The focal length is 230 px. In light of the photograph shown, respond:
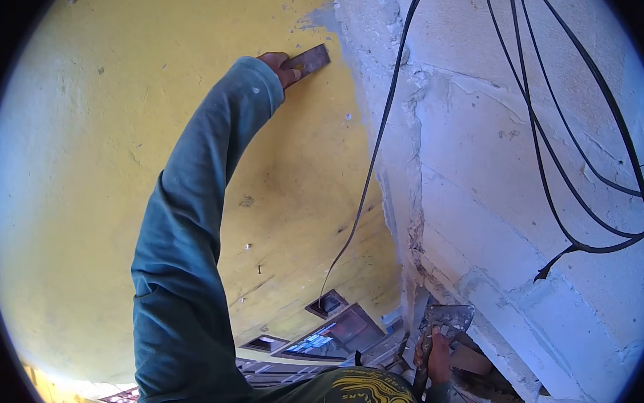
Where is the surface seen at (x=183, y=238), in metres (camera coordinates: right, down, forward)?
(-0.147, 0.038, 0.202)

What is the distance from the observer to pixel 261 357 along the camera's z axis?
90.8 centimetres

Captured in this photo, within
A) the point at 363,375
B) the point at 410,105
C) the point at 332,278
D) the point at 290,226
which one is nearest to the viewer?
the point at 410,105

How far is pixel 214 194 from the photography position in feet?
0.756

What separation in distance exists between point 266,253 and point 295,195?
0.166 meters

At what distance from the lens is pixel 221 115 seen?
207mm

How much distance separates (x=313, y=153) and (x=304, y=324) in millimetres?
761

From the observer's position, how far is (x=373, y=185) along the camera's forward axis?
557 millimetres

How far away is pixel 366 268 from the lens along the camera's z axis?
0.801m

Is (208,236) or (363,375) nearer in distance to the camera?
(208,236)

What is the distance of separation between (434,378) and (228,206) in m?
0.583

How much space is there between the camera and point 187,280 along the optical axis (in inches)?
8.16

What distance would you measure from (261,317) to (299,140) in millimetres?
590

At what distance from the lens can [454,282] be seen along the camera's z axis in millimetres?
566

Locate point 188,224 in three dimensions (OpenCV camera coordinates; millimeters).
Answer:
(-141, 23, 207)

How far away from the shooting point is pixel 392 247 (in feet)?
2.629

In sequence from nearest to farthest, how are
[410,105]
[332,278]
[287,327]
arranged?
[410,105] < [332,278] < [287,327]

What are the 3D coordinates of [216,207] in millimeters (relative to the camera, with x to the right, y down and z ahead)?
(-122, 6, 240)

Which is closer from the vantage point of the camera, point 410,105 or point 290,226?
point 410,105

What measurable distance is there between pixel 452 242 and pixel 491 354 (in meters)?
0.506

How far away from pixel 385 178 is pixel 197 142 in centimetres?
45.3

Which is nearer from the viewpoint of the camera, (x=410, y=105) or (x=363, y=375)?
(x=410, y=105)

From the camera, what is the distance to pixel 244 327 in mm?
653
